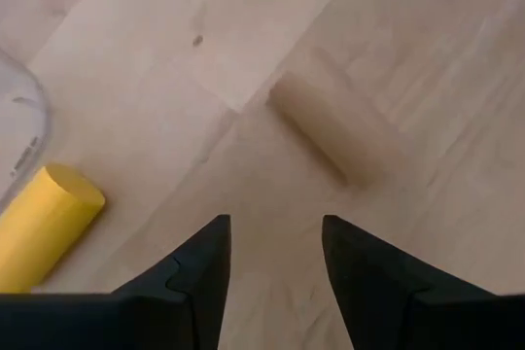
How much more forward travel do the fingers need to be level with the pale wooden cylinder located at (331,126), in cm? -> Around 5.6cm forward.
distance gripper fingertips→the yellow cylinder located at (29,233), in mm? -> It's 96mm.
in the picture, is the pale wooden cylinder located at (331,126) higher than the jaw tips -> Yes.
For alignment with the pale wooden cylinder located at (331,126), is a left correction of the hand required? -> no
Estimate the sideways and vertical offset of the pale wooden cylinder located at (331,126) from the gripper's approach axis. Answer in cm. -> Move 3.1cm right and 2.7cm up.
